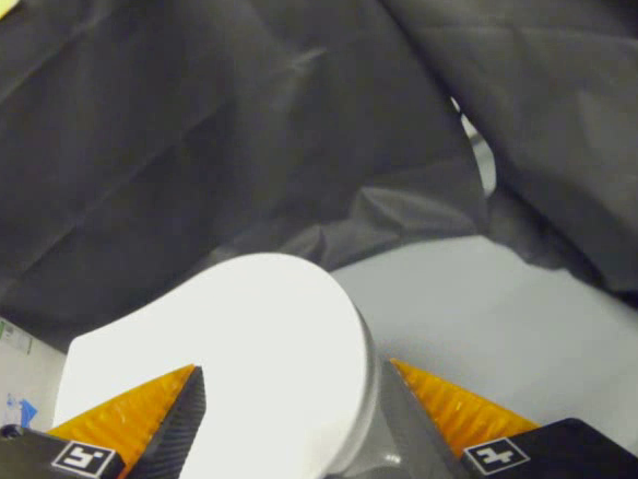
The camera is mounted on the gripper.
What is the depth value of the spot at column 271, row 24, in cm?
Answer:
Around 70.2 cm.
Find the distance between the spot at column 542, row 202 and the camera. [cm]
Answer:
Around 58.7 cm.
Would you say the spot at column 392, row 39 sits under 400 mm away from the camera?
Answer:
Nope.
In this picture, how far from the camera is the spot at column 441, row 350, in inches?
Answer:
Around 27.1 in.
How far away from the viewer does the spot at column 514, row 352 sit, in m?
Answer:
Around 0.594 m.
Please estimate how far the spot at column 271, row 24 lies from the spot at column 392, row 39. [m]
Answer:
Around 0.299 m.
